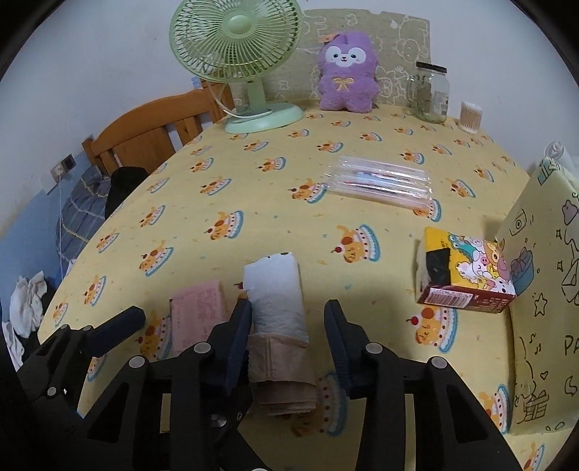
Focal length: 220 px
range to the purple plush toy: 353 mm
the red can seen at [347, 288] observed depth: Not in frame
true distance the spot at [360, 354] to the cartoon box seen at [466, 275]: 94 mm
